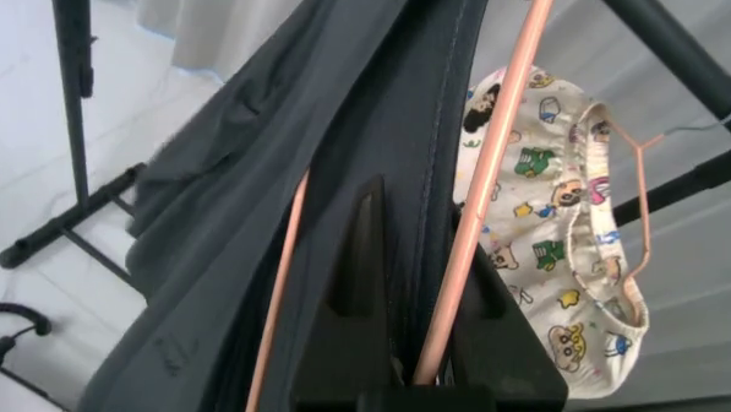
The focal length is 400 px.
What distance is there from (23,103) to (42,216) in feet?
1.173

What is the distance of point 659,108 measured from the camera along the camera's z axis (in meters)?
0.877

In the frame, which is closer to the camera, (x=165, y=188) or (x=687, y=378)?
(x=165, y=188)

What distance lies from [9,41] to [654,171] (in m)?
1.821

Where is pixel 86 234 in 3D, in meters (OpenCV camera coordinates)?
(-0.735, 0.076, 1.029)

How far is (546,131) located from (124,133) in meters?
1.232

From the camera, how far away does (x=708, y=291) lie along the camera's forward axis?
1.142 m

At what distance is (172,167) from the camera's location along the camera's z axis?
0.449 m

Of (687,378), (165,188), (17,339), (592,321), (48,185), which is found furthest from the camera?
(687,378)

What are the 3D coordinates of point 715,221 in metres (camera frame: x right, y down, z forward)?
(0.917, 0.040, 1.018)

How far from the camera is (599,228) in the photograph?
1.305 ft

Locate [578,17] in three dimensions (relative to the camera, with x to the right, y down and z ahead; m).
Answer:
(0.455, -0.402, 0.835)

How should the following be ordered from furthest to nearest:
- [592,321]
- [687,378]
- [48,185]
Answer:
[687,378]
[48,185]
[592,321]

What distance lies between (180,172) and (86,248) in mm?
778

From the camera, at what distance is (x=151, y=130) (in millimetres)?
1263

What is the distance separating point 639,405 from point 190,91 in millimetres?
1981

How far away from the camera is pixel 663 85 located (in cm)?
84.0

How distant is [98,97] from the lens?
1.216 meters

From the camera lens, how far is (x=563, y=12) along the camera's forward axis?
840 mm

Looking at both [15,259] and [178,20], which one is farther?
[178,20]

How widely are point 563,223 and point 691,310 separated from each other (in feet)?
3.815

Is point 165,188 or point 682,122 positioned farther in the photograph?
point 682,122

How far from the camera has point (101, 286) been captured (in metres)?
0.990
